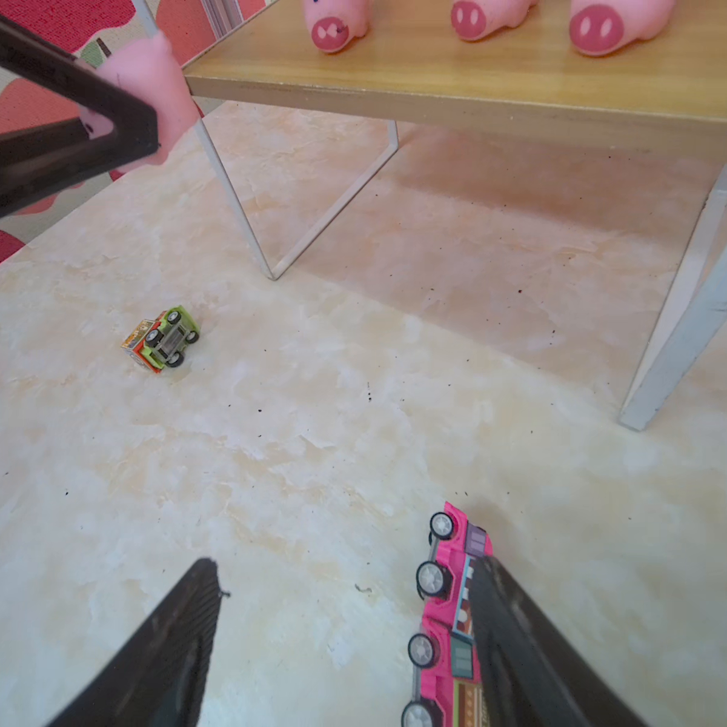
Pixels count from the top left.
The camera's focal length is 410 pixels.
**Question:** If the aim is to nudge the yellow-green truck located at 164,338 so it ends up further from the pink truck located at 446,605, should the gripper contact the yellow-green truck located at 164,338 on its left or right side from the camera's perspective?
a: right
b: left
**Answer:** a

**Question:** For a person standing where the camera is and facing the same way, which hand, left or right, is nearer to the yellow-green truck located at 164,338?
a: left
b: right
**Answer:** a

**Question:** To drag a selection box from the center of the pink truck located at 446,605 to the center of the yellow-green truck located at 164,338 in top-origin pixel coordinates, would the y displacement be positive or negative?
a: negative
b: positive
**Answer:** a

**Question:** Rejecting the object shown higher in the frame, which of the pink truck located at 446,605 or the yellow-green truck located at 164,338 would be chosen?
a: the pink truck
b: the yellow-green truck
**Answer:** a

